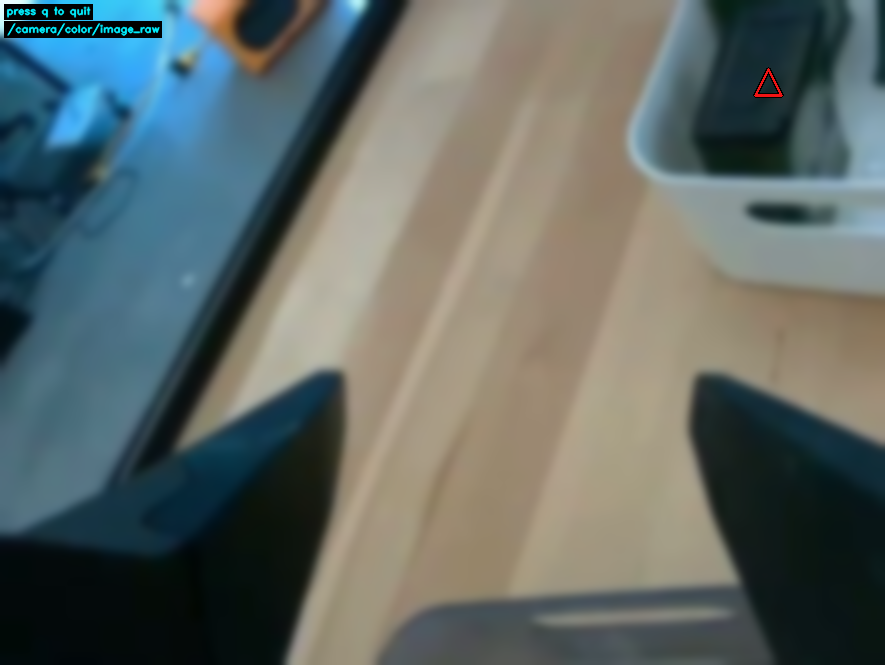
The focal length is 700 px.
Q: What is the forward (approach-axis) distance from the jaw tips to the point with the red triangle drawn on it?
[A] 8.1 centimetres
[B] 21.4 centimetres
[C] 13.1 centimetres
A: [C] 13.1 centimetres
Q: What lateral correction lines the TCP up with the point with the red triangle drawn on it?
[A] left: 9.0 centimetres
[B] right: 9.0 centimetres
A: [B] right: 9.0 centimetres
